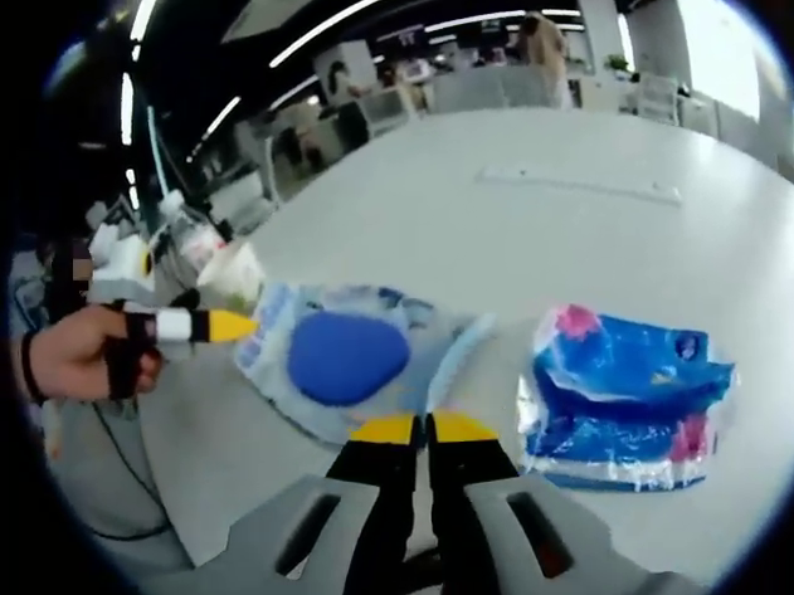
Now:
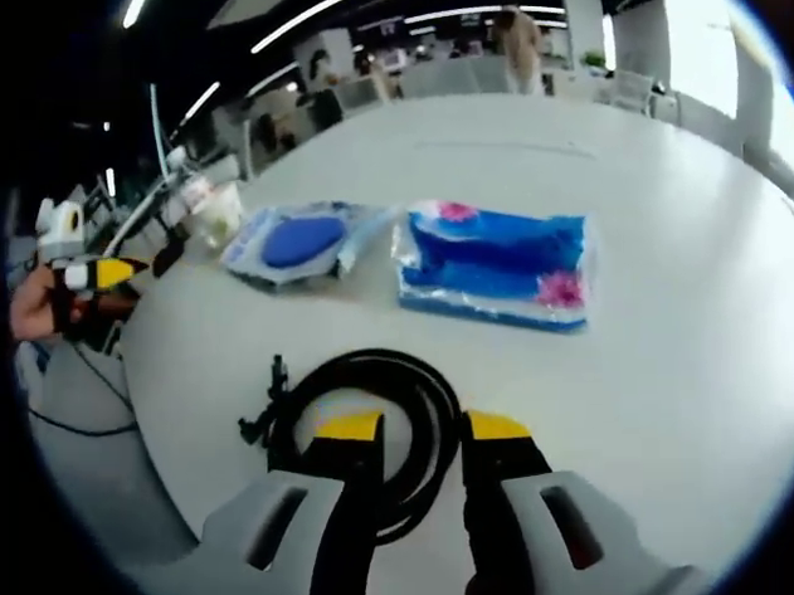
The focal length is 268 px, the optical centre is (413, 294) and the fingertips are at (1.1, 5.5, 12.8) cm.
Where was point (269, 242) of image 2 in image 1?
[298, 347]
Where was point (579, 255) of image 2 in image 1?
[716, 402]
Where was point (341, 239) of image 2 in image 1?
[409, 365]
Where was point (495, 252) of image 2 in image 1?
[641, 410]
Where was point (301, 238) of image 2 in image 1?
[347, 356]
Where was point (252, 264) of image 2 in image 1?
[278, 384]
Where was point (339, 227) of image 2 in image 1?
[402, 345]
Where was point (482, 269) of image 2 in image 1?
[620, 428]
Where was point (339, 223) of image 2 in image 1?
[400, 337]
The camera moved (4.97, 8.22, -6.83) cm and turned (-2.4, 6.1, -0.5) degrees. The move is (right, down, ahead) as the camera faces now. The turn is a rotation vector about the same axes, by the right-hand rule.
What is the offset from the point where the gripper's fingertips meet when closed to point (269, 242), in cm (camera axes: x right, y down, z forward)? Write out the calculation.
Match in image 1: (298, 347)
Lens distortion: too large to triangulate
Depth: about 26.4 cm
Right of the camera: about -15.9 cm
Down from the camera: about -5.8 cm
Offset = (right, down, depth) - fingertips = (-15.9, -5.8, 26.4) - (1.1, 5.5, 12.8) = (-17.0, -11.3, 13.6) cm
Between the fingers? no
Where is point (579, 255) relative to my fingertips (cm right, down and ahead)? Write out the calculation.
Match in image 1: (716, 402)
Lens distortion: too large to triangulate
Depth: about 14.8 cm
Right of the camera: about 10.8 cm
Down from the camera: about -2.5 cm
Offset = (right, down, depth) - fingertips = (10.8, -2.5, 14.8) - (1.1, 5.5, 12.8) = (9.7, -8.0, 2.0) cm
Between the fingers? no
